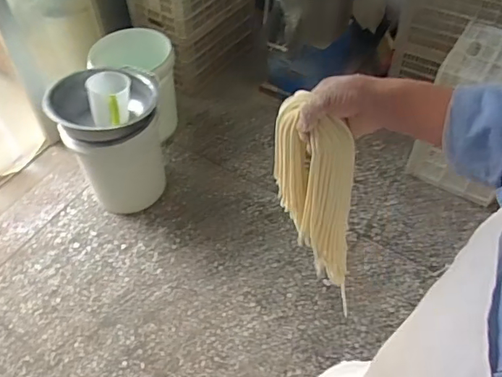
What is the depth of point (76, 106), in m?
1.479
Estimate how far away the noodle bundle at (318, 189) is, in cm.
66.1
